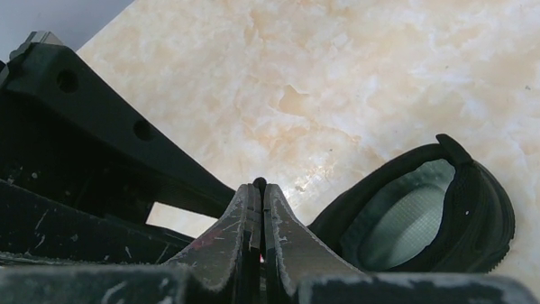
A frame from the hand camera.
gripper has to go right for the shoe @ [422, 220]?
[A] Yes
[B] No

[A] Yes

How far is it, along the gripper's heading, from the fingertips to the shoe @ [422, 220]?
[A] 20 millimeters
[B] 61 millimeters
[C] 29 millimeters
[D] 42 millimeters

[D] 42 millimeters

